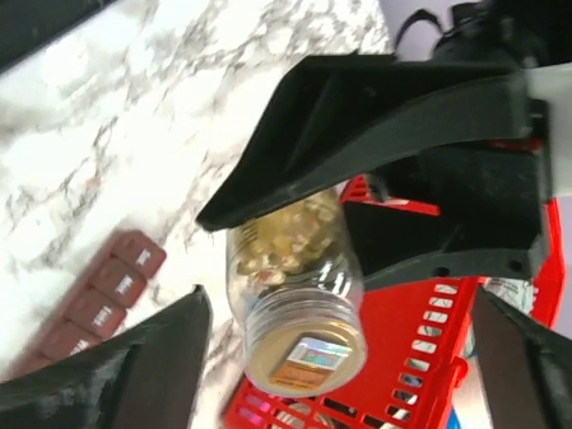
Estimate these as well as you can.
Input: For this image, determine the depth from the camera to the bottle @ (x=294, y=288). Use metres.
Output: Around 0.162 metres.
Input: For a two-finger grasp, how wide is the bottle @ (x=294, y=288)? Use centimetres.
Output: Around 4.6 centimetres.
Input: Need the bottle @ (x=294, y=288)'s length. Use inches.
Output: Around 2.7 inches.
